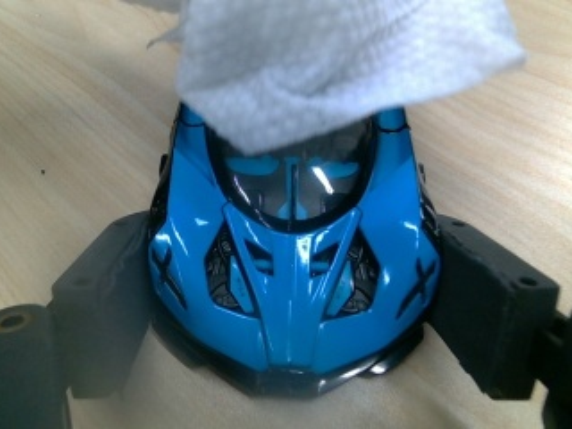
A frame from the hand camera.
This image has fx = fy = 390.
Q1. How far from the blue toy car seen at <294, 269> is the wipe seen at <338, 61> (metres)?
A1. About 0.047 m.

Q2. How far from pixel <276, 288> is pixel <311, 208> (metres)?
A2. About 0.020 m.

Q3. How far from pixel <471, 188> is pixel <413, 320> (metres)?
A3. About 0.066 m.

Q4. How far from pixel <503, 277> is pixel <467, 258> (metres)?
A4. About 0.008 m.

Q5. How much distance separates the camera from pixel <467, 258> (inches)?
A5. About 2.8 in.

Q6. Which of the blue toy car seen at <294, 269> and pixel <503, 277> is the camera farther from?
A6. The blue toy car seen at <294, 269>.

